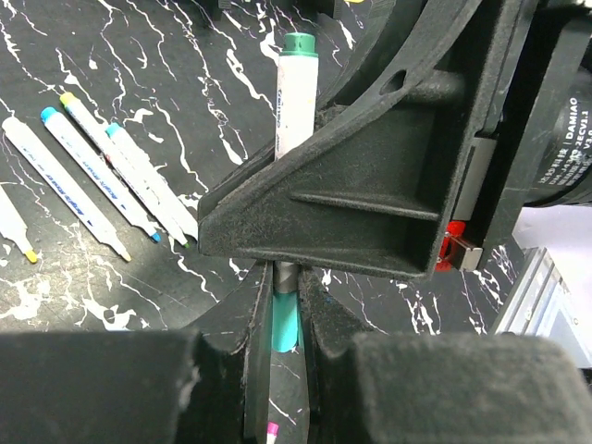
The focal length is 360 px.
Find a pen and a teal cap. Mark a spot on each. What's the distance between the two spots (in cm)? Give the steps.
Pen: at (54, 120), depth ≈ 23.3 cm
Teal cap: at (299, 43), depth ≈ 11.7 cm
Difference in the image plane ≈ 15.6 cm
Depth difference = 23.3 - 11.7 = 11.6 cm
Straight-line distance = sqrt(difference in the image plane^2 + depth difference^2) = sqrt(15.6^2 + 11.6^2) = 19.4 cm
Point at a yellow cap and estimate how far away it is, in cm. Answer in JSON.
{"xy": [67, 97], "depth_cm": 24.2}
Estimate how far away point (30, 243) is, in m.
0.22
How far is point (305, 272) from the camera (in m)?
0.13
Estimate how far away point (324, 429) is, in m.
0.06
